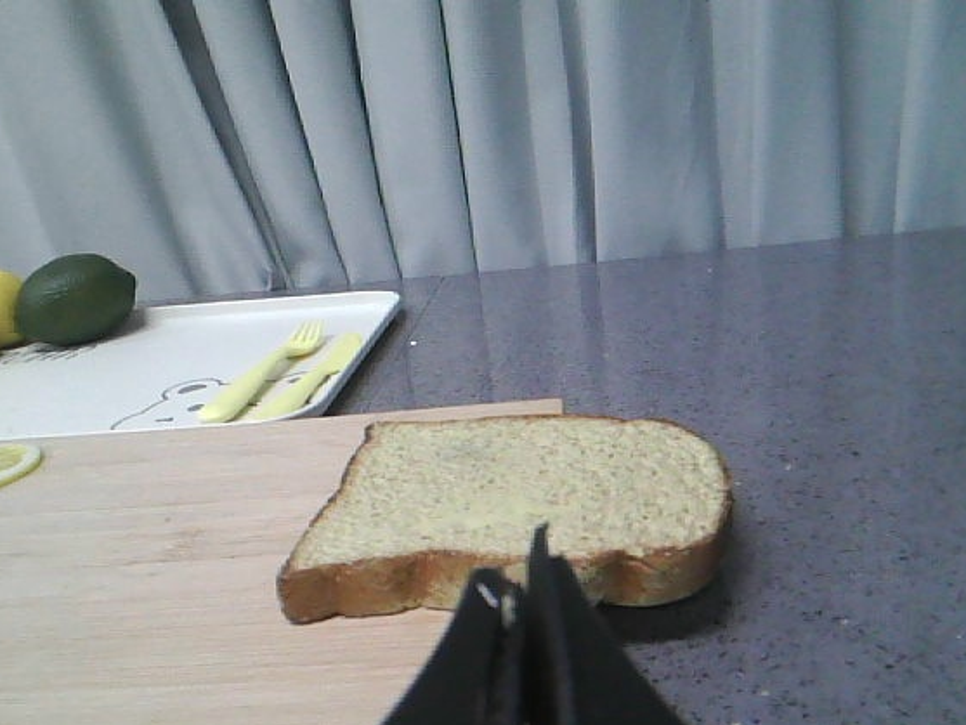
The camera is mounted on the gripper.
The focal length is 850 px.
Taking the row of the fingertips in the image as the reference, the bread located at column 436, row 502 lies above it.
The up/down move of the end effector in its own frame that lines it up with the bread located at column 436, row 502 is 6.7 cm down.
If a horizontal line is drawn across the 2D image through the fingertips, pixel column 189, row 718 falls below it.
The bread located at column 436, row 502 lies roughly 18.1 cm from the fingertips.
